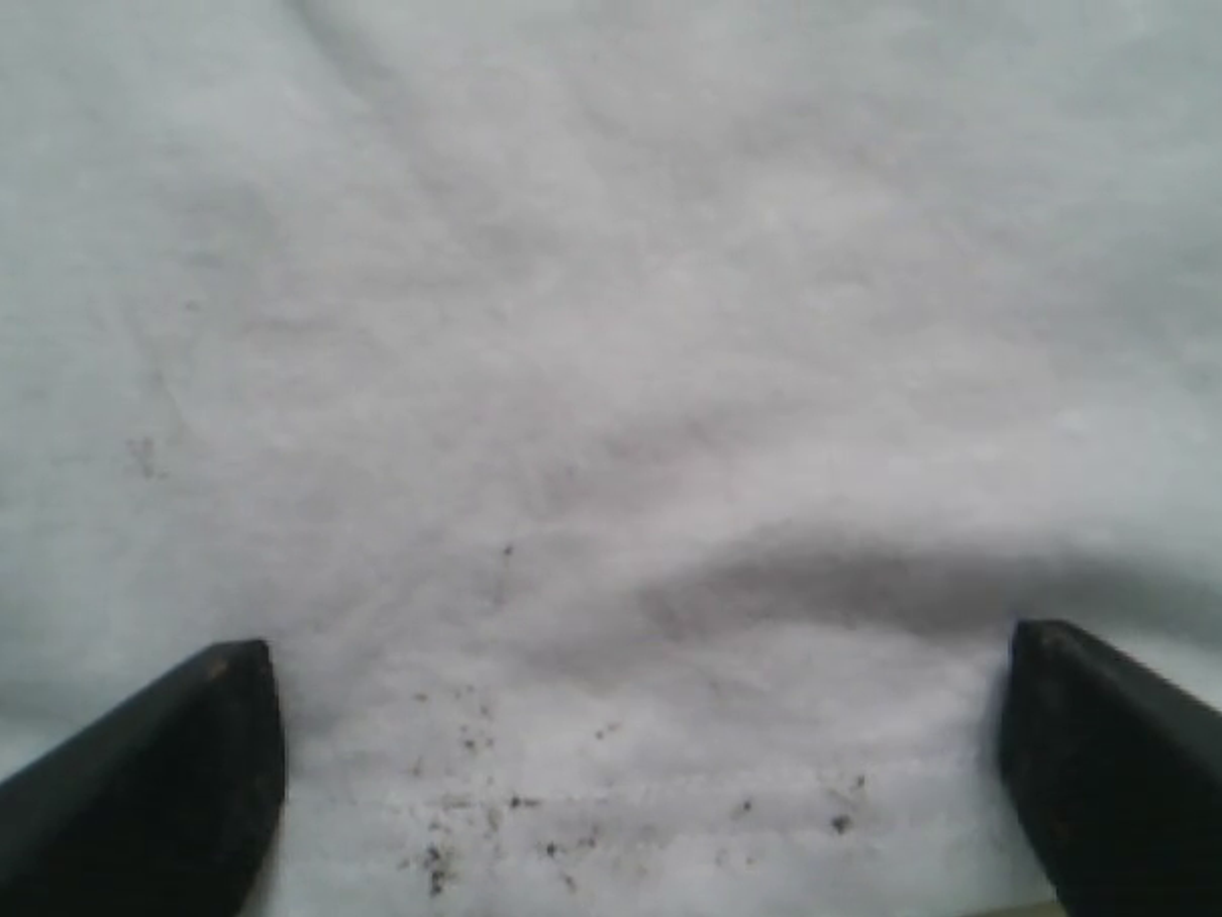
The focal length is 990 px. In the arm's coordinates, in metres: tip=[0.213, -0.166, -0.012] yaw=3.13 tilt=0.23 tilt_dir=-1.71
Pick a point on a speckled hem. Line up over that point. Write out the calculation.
Speckled hem: pixel (631, 788)
Going straight down, the gripper lands at: (639, 693)
Gap right in the image ≈ -0.001 m
Gap up in the image ≈ -0.011 m
Image right, in the arm's axes = (cos(yaw), sin(yaw)) = (cos(3.13), sin(3.13)) = (-1.000, 0.012)
Image up, in the arm's axes = (-sin(yaw), cos(yaw)) = (-0.012, -1.000)
Move = gap right × image right + gap up × image up = -0.001 × (-1.000, 0.012) + (-0.011) × (-0.012, -1.000) = (0.001, 0.011) m
New position = tip + move = (0.213, -0.166) + (0.001, 0.011) = (0.214, -0.155) m
Length of the move = √(0.001² + 0.011²) = 0.011 m
Lined up to begin with (within 0.02 m)? 0.011 < 0.02, so yes
